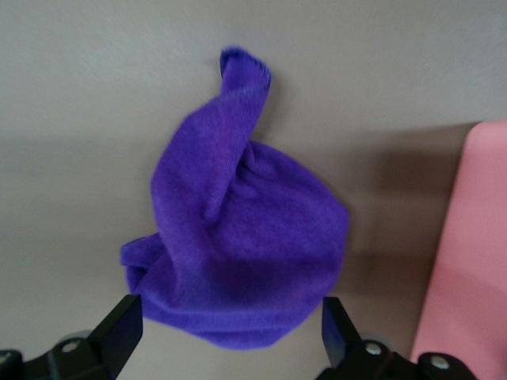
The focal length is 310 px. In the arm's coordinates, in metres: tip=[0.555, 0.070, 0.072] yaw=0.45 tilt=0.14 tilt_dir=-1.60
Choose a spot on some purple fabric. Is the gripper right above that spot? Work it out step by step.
Purple fabric: at (242, 260)
Going straight down, the gripper lands at: (244, 255)
Gap right in the image ≈ -0.002 m
Gap up in the image ≈ -0.004 m
Image right, in the arm's axes = (cos(yaw), sin(yaw)) = (cos(0.45), sin(0.45)) = (0.900, 0.435)
Image up, in the arm's axes = (-sin(yaw), cos(yaw)) = (-0.435, 0.900)
Move = gap right × image right + gap up × image up = -0.002 × (0.900, 0.435) + (-0.004) × (-0.435, 0.900) = (0.000, -0.004) m
Goal = tip + move = (0.555, 0.070) + (0.000, -0.004) = (0.555, 0.066) m
Length of the move = √(0.000² + (-0.004)²) = 0.004 m
Lined up (within 0.02 m)? 0.004 < 0.02, so yes
